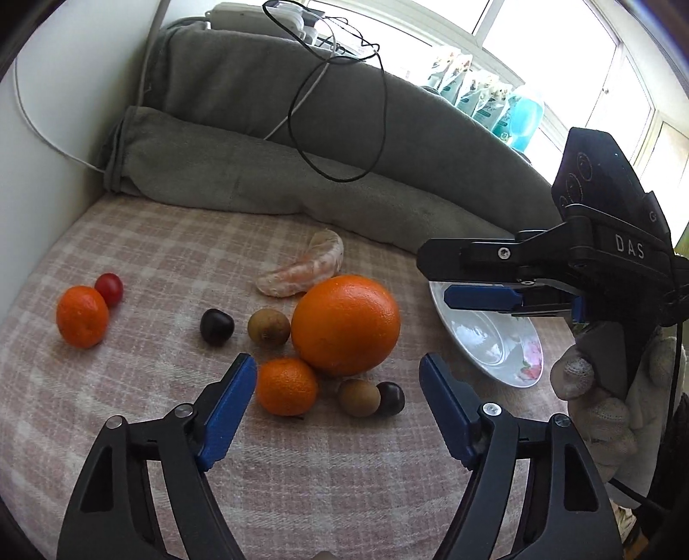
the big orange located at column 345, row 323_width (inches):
2.7
